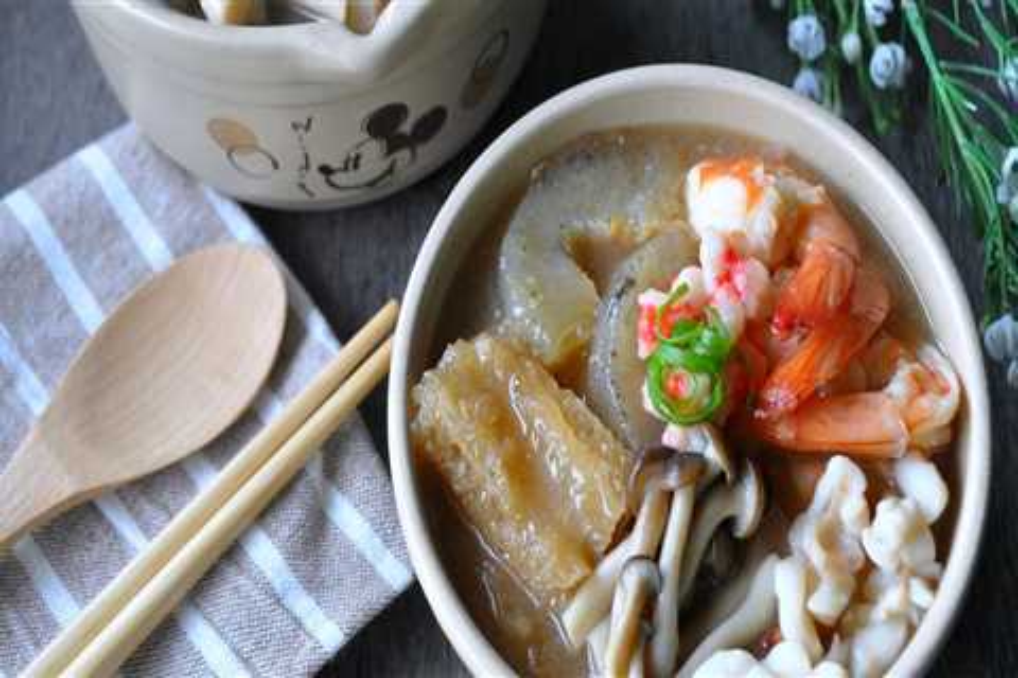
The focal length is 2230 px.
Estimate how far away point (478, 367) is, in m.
0.516
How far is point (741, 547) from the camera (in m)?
0.508
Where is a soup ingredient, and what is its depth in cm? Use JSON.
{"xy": [522, 460], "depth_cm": 51.1}
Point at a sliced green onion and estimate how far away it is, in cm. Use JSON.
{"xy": [692, 363], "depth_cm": 49.1}
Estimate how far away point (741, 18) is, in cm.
63.8
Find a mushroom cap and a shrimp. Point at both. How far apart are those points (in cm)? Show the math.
Mushroom cap: at (664, 471), depth ≈ 49.6 cm
Shrimp: at (879, 409), depth ≈ 49.8 cm
Gap across the image ≈ 5.0 cm
Depth gap = 49.8 − 49.6 = 0.2 cm
Total distance = √(gap across the image² + depth gap²) = √(5.0² + 0.2²) = 5.0 cm
